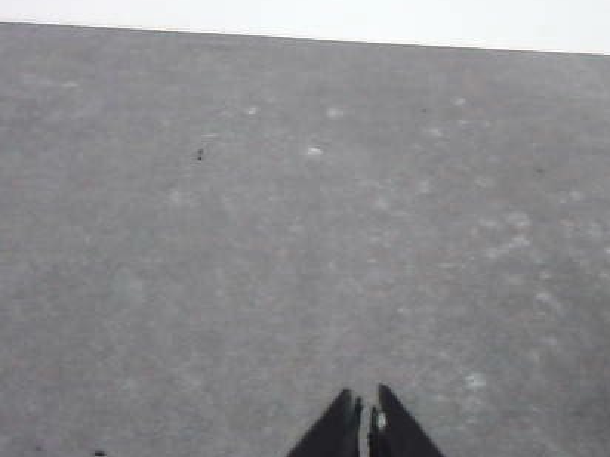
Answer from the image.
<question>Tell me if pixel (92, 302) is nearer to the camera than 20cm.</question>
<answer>No.</answer>
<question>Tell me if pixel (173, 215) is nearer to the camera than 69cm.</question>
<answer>Yes.</answer>
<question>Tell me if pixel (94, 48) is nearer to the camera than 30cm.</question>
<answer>No.</answer>
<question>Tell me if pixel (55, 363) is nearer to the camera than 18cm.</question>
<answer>No.</answer>
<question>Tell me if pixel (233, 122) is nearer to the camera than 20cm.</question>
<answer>No.</answer>
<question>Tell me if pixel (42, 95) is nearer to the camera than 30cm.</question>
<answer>No.</answer>
